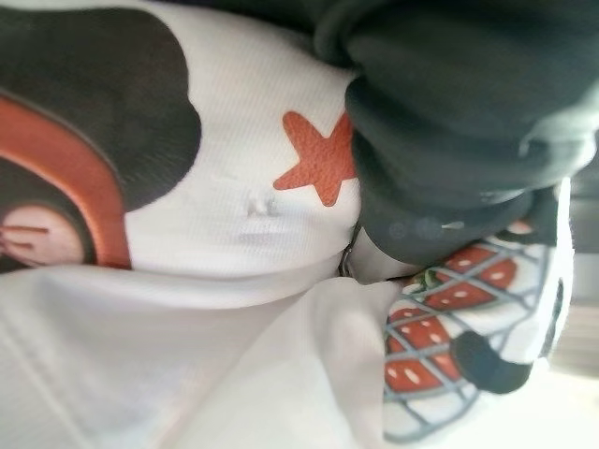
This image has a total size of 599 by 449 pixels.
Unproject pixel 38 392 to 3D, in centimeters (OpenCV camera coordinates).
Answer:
(-7.8, 4.4, 8.5)

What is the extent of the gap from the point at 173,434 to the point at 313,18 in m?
0.12

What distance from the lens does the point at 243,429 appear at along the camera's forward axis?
0.09m

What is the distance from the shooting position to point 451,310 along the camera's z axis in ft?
0.26

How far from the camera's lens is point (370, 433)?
79 millimetres

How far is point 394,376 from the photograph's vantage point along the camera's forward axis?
0.08 meters

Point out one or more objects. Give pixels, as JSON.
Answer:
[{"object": "garment", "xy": [235, 309]}]

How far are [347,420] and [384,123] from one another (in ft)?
0.26

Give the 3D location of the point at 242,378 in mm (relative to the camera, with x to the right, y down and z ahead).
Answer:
(-21, 43, 93)

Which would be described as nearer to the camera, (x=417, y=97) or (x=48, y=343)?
(x=417, y=97)

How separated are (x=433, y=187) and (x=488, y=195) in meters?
0.01

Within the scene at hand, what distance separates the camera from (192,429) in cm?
8.9

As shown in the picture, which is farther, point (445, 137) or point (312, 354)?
point (312, 354)

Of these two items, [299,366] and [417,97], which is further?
[299,366]

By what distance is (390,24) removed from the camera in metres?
0.06

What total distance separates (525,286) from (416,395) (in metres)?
0.04

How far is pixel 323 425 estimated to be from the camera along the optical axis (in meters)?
0.08

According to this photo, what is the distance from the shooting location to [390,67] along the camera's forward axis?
0.215 ft
